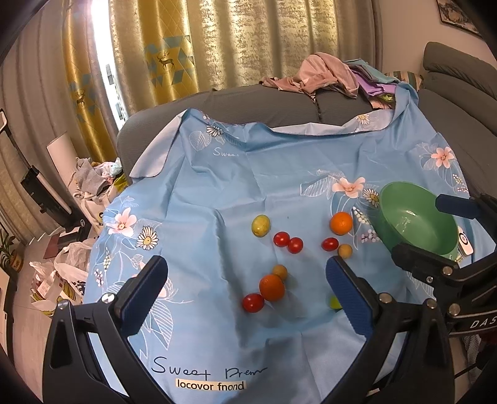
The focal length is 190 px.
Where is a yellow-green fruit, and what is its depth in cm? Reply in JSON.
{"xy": [261, 225], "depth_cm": 35.3}
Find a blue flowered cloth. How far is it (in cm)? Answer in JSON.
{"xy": [206, 176], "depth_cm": 52.3}
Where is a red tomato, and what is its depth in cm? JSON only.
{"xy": [282, 237], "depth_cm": 33.3}
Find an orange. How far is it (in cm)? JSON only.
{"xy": [340, 223], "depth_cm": 32.5}
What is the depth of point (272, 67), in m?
0.852
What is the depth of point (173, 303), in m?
0.269
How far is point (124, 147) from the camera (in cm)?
56.0
